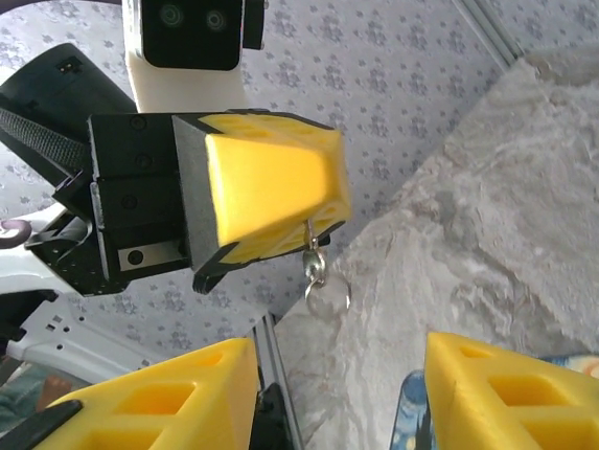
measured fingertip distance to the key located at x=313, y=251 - 4.7 centimeters
